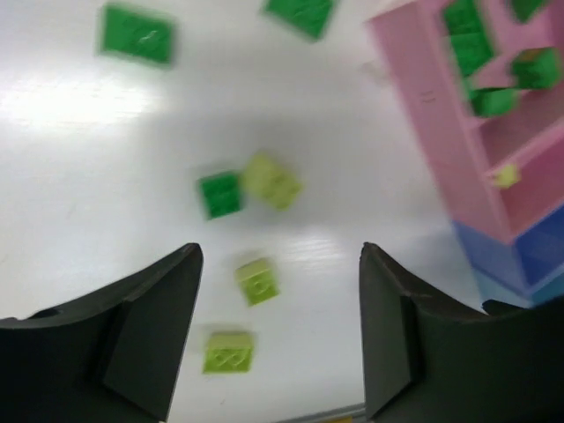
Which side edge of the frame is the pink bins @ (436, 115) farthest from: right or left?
Left.
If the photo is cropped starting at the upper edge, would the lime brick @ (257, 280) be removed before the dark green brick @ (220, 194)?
No.
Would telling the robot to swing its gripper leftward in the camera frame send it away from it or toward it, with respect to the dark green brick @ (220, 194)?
Toward it.
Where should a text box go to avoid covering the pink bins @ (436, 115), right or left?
Left.
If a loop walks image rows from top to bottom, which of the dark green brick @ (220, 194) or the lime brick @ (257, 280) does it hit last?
The lime brick.
